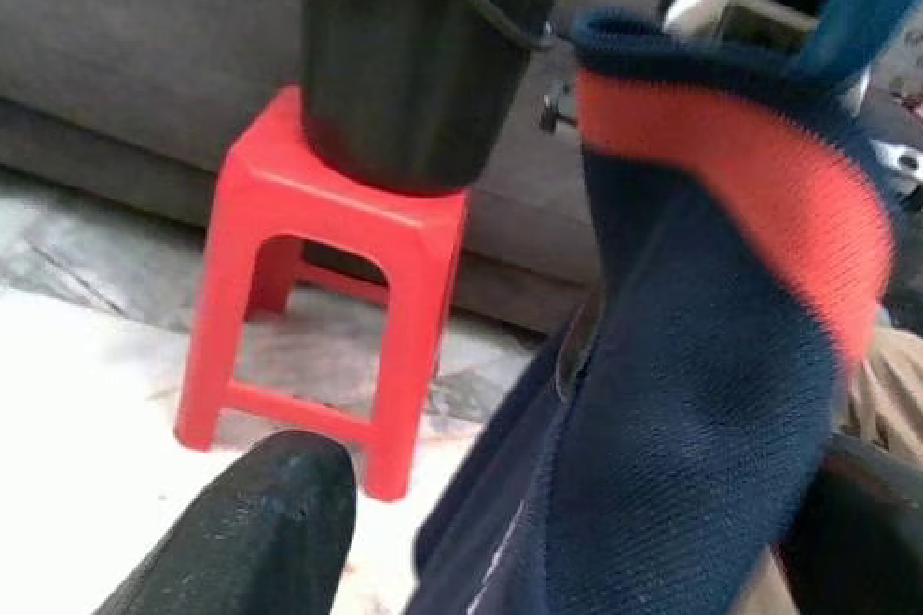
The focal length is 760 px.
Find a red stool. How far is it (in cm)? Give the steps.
Location: (275, 191)
Endpoints: (206, 264), (444, 317)
Size in pixels = sqrt((444 - 206)^2 + (317 - 264)^2) = 244 px
Real size ≈ 28.1 cm
Depth = focal length * real size / size in pixels = 760 * 28.1 / 244 = 87.5 cm
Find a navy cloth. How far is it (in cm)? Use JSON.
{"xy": [595, 539], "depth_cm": 8.5}
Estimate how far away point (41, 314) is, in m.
1.100
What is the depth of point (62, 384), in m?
1.028
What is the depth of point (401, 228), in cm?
85.9
